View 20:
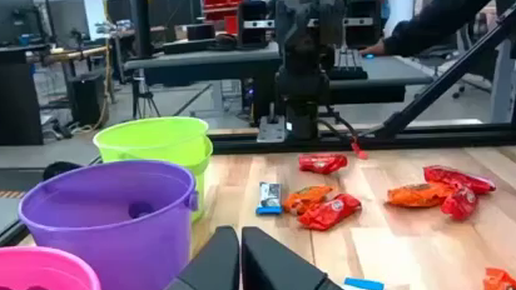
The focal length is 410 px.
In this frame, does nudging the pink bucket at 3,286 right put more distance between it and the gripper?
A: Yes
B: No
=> B: No
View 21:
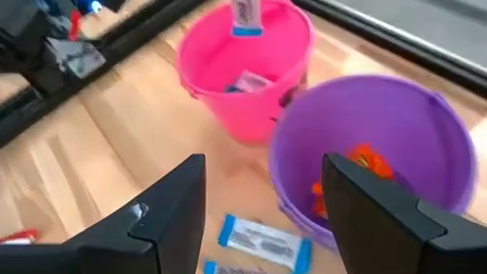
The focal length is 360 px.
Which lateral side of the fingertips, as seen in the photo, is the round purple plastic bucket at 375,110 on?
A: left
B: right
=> B: right
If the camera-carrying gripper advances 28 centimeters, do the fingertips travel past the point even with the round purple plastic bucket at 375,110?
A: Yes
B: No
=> A: Yes
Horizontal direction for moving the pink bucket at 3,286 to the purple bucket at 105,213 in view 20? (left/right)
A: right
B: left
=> A: right
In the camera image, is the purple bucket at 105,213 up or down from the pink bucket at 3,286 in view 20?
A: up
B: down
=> A: up
